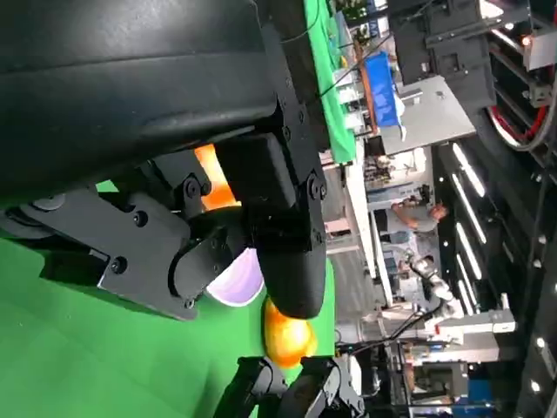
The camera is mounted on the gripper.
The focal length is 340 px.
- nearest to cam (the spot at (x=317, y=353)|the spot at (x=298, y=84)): spot at (x=317, y=353)
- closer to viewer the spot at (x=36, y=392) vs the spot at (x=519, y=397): spot at (x=36, y=392)
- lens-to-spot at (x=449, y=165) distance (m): 5.32
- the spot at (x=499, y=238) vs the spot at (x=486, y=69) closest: spot at (x=486, y=69)
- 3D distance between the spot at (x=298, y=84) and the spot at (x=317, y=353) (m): 0.77
